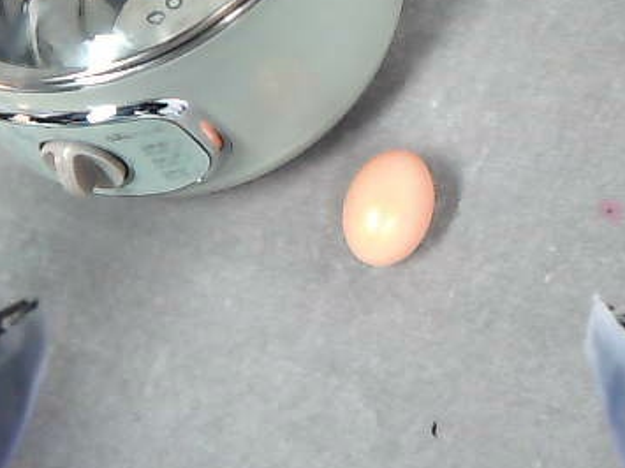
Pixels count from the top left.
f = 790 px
> Is the pot at (x=286, y=85) more in the foreground than the spot at pixel (x=148, y=273)? Return a boolean.
True
> Is the spot at pixel (x=32, y=201) nearer to the camera than the spot at pixel (x=342, y=277), or the other way round?
The spot at pixel (x=342, y=277).
> Does the egg at (x=388, y=208) or the spot at pixel (x=310, y=176) sit farther from the camera?
The spot at pixel (x=310, y=176).
> Please tell me the depth of the spot at pixel (x=183, y=356) as seen from the camera. I need it in mm.
~416 millimeters.
> Length of the straight line joining the pot at (x=286, y=85) and the spot at pixel (x=310, y=176), in mm?
~82 millimeters.
